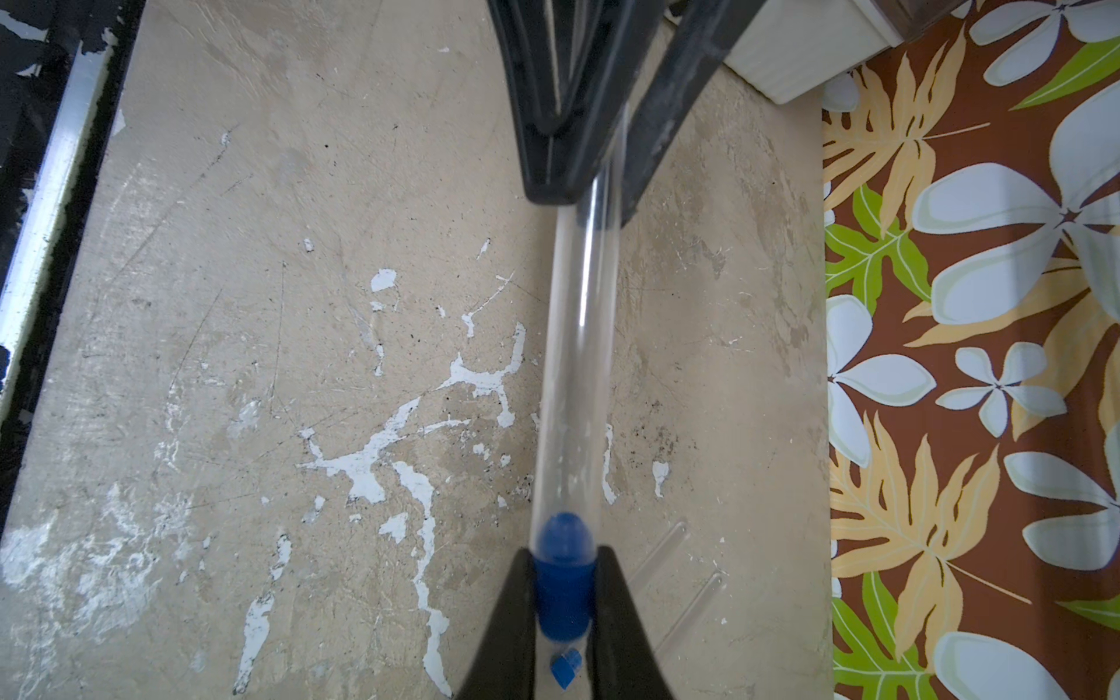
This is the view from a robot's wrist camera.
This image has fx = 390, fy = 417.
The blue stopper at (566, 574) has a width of 0.012 meters.
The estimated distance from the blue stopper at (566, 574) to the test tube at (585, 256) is 0.062 meters.
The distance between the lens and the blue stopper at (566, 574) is 0.081 meters.
